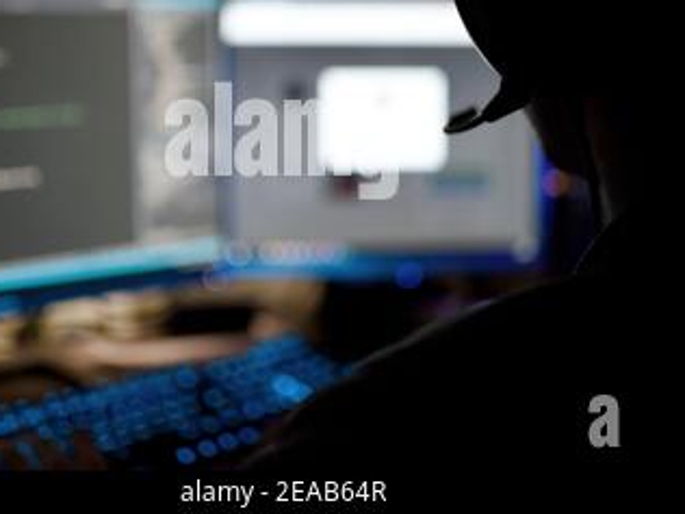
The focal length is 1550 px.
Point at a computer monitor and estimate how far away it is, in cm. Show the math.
Location: (378, 131)
Edge pixels: (230, 1), (517, 270)
Apparent size = √((517 − 230)² + (270 − 1)²) = 393 px
Real size ≈ 56.0 cm
Distance from the camera = focal length × real size / apparent size = 1550 × 56.0 / 393 = 220.9 cm
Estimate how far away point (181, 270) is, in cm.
213.0
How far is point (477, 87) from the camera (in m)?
2.21
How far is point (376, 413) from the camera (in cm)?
129.8
